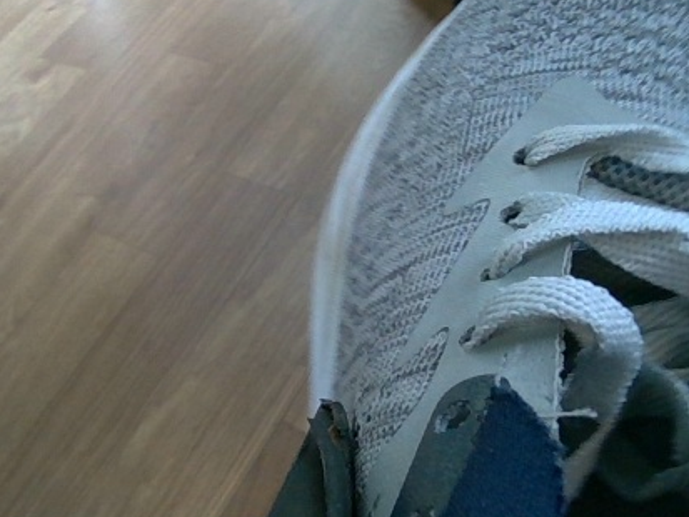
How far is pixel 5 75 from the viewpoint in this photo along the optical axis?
37.86 inches

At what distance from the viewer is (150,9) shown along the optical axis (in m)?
0.99

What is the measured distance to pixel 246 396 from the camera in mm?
609

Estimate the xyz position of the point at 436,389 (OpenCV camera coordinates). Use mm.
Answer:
(11, 16, 82)

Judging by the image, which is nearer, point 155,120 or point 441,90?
point 441,90

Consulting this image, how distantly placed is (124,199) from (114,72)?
0.804ft

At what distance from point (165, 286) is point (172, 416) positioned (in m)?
0.15

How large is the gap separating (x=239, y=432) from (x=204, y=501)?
0.07 metres

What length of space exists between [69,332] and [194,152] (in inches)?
10.25

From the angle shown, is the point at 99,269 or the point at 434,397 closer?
the point at 434,397

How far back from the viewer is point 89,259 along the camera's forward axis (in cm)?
73.3

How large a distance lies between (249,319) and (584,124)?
1.827ft

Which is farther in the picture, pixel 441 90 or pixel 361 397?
pixel 441 90

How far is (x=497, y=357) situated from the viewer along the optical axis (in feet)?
0.26

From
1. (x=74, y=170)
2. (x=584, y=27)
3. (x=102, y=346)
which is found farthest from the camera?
(x=74, y=170)

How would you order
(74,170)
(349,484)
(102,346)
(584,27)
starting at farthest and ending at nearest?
(74,170)
(102,346)
(584,27)
(349,484)

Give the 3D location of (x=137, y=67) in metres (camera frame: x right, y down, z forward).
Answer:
(-0.289, -0.266, 0.914)

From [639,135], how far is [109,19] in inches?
40.65

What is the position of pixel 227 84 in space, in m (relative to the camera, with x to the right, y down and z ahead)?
(-0.152, -0.225, 0.860)

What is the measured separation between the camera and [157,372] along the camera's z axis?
2.097 ft

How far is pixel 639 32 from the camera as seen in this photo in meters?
0.14

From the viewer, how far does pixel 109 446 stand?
1.982 ft

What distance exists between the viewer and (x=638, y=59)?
0.14m
